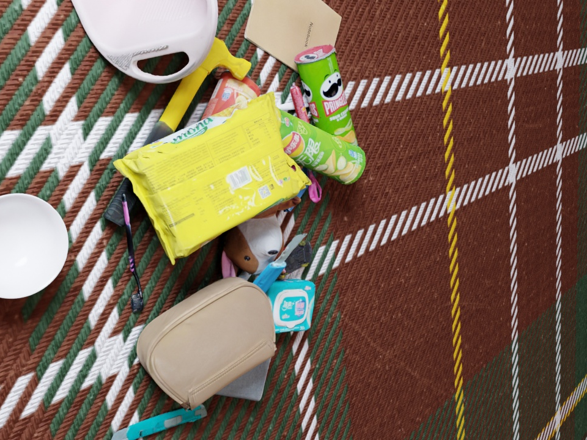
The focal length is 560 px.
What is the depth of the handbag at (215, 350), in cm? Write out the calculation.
Edges: (152, 378), (270, 300)
Real size ≈ 21.2 cm
Size in pixels = √((270 − 152)² + (378 − 300)²) = 141 px
Distance = focal length × real size / size in pixels = 560 × 21.2 / 141 = 84.2 cm
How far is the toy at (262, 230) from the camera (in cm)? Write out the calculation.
Edges: (302, 192), (223, 277)
Real size ≈ 18.3 cm
Size in pixels = √((302 − 223)² + (277 − 192)²) = 116 px
Distance = focal length × real size / size in pixels = 560 × 18.3 / 116 = 88.3 cm
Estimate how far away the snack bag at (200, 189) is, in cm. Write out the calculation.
Edges: (133, 193), (279, 113)
Real size ≈ 22.6 cm
Size in pixels = √((279 − 133)² + (193 − 113)²) = 166 px
Distance = focal length × real size / size in pixels = 560 × 22.6 / 166 = 76.2 cm
